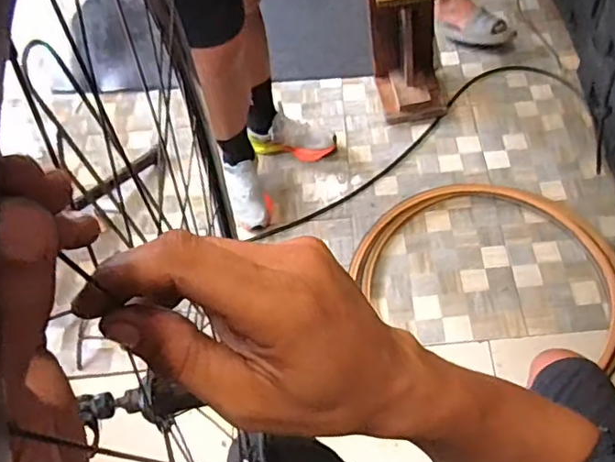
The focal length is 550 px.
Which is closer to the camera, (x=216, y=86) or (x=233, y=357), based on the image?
(x=233, y=357)

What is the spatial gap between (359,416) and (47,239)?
0.144 metres

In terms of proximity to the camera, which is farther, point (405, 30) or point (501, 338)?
point (405, 30)

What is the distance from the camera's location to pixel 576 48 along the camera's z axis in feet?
5.849

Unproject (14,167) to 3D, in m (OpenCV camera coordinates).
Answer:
(-0.071, -0.015, 0.150)

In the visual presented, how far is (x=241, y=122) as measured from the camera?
140.2 centimetres

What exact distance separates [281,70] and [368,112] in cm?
57.1

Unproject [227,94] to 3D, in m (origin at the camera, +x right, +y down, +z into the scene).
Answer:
(-0.164, -0.290, 1.260)

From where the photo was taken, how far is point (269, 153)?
166.2 cm

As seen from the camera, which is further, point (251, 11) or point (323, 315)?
point (251, 11)

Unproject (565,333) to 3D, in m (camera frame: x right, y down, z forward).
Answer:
(0.606, 0.239, 1.217)

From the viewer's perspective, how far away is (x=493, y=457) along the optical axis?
31.2 cm

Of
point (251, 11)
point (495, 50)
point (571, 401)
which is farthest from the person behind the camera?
point (495, 50)

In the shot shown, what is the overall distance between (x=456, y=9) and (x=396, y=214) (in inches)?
31.08

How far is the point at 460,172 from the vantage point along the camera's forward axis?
1.551 m

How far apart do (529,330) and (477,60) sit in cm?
100.4

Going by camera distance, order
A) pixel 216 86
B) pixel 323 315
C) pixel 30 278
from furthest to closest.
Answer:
1. pixel 216 86
2. pixel 323 315
3. pixel 30 278

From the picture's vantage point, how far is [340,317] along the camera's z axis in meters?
0.221

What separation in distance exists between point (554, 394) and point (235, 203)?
0.992 m

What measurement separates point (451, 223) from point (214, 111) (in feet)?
2.150

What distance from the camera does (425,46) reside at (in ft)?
5.497

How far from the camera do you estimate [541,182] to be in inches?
58.11

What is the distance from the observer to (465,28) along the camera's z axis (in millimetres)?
1801
